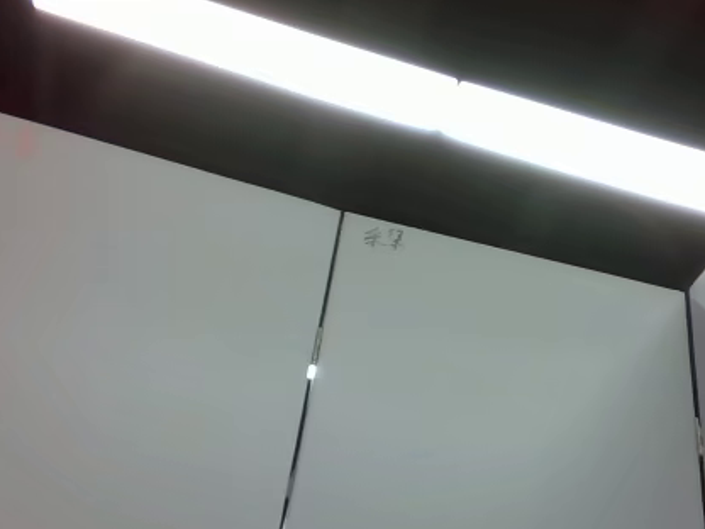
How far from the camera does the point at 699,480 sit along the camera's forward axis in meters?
1.005

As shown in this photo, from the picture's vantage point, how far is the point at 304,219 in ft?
3.557

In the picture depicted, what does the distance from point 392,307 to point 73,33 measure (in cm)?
223.5

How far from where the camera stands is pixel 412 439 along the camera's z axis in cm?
96.5

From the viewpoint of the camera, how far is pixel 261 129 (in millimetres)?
3183

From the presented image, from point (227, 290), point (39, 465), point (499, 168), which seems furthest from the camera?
point (499, 168)

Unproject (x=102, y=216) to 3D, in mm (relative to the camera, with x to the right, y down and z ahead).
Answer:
(-241, -46, 1026)

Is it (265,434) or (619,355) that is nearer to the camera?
(265,434)

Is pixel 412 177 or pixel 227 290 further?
pixel 412 177

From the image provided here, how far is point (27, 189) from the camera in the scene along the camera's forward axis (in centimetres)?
102.2

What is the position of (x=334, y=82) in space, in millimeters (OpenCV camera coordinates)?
(-46, -490, 2809)

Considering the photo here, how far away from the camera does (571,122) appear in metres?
2.823

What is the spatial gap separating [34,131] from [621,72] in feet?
7.473

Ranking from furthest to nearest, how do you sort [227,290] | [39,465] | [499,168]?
[499,168] → [227,290] → [39,465]

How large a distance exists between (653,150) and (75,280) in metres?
2.226

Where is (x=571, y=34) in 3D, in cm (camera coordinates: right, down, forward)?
(62.9, -65.8, 294.5)

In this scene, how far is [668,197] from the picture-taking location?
297.3 centimetres

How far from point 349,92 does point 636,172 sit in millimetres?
857

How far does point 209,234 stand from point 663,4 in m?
2.147

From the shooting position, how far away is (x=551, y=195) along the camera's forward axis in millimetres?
3243

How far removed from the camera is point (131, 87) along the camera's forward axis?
10.273ft

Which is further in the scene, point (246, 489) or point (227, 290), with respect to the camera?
point (227, 290)

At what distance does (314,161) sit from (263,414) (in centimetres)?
235.1
